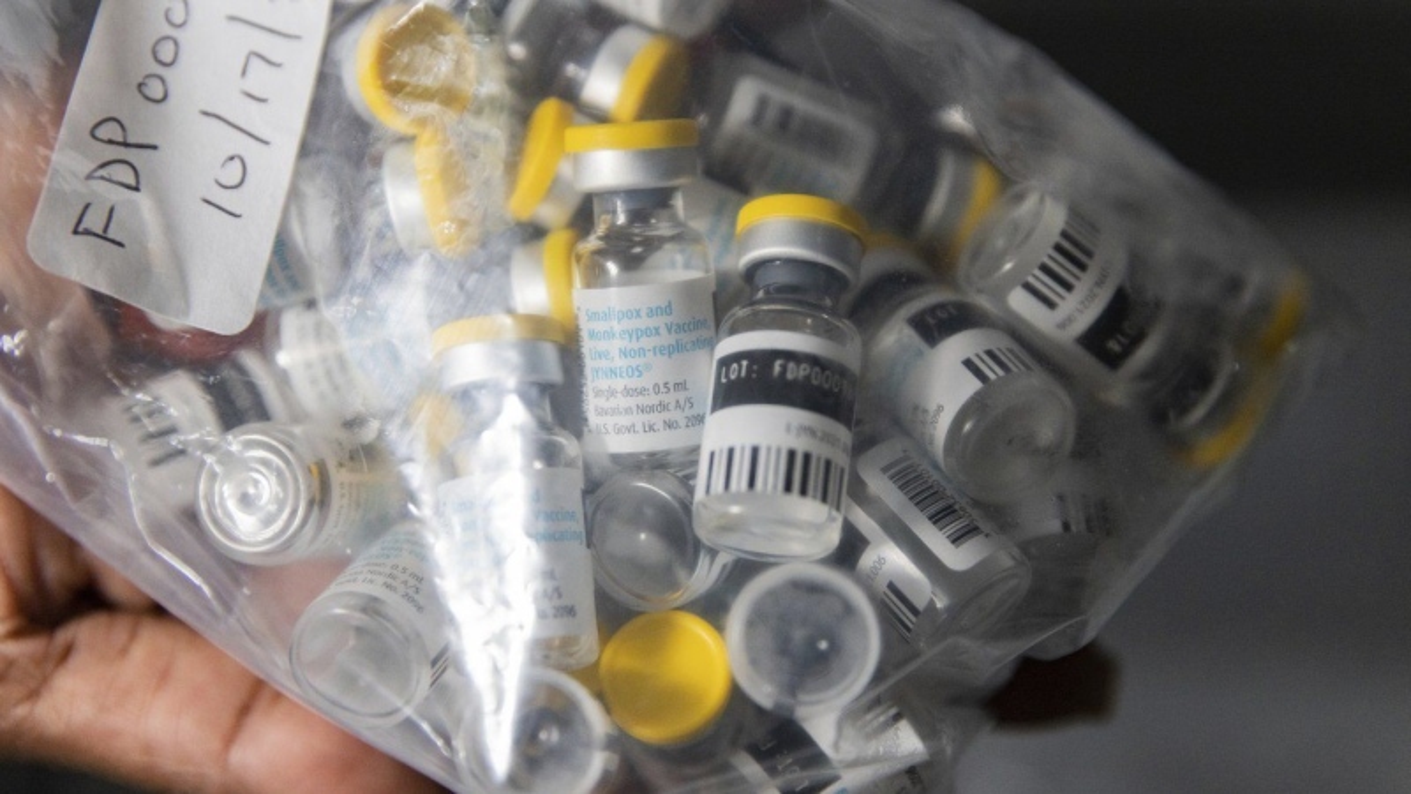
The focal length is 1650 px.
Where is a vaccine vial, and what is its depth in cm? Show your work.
Position in the image: (783, 389)
Edges: (762, 558), (805, 198)
Apparent size = √((805 - 762)² + (558 - 198)²) = 363 px
True size ≈ 3.7 cm
Distance = focal length × true size / apparent size = 1650 × 3.7 / 363 = 16.8 cm
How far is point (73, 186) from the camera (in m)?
0.180
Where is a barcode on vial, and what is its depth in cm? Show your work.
Position in the image: (775, 473)
Edges: (706, 466), (845, 480)
Apparent size = √((845 - 706)² + (480 - 466)²) = 140 px
True size ≈ 1.4 cm
Distance = focal length × true size / apparent size = 1650 × 1.4 / 140 = 16.5 cm
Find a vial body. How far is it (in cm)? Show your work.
Position in the image: (644, 334)
Edges: (641, 193), (644, 468)
Apparent size = √((644 - 641)² + (468 - 193)²) = 275 px
True size ≈ 2.9 cm
Distance = focal length × true size / apparent size = 1650 × 2.9 / 275 = 17.4 cm
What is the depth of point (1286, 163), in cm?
22.4
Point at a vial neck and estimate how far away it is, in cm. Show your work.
Position in the image: (798, 283)
Edges: (750, 276), (845, 290)
Apparent size = √((845 - 750)² + (290 - 276)²) = 96 px
True size ≈ 1.0 cm
Distance = focal length × true size / apparent size = 1650 × 1.0 / 96 = 17.2 cm
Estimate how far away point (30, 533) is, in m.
0.213
